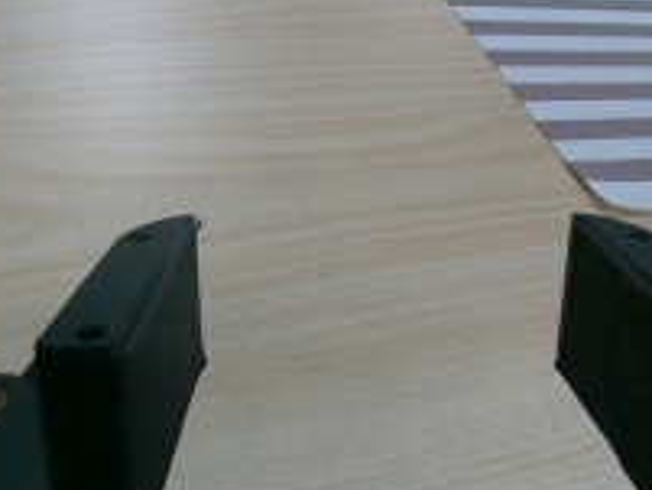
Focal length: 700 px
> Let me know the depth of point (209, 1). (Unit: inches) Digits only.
10.5
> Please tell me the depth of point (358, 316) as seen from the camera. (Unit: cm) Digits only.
17.8
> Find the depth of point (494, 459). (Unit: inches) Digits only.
6.2
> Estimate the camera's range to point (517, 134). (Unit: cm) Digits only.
24.4
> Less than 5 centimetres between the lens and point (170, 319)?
No.
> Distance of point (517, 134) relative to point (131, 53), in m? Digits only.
0.136
